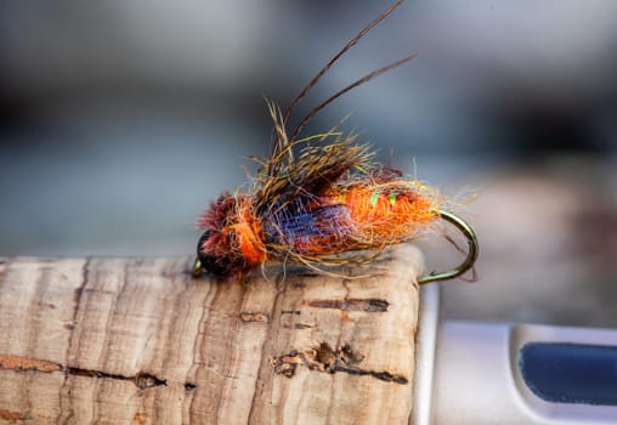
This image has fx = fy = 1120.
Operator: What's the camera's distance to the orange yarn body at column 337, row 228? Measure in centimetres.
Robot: 6.7
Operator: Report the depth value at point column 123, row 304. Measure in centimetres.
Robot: 6.8
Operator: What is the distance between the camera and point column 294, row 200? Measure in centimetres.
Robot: 6.7
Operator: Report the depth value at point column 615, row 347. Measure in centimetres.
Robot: 6.8
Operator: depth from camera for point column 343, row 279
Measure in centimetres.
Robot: 6.7
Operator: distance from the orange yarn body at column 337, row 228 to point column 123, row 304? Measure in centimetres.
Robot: 1.4
